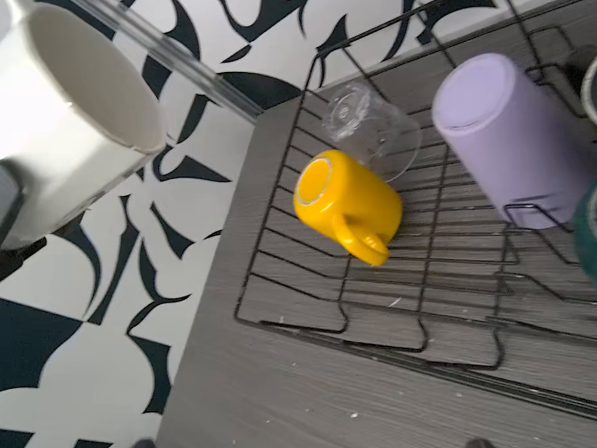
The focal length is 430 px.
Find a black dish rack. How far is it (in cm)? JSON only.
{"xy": [480, 309], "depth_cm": 39.7}
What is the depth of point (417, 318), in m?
0.44
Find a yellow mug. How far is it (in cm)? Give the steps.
Location: (347, 204)
Edge pixels: (301, 173), (394, 233)
Apparent size = √((394 - 301)² + (233 - 173)²) = 111 px
Real size ≈ 11.6 cm
Distance from the camera = focal length × real size / apparent size = 430 × 11.6 / 111 = 44.9 cm
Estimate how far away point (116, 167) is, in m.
0.22
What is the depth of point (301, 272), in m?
0.59
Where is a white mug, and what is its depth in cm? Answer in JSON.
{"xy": [55, 109], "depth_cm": 19.1}
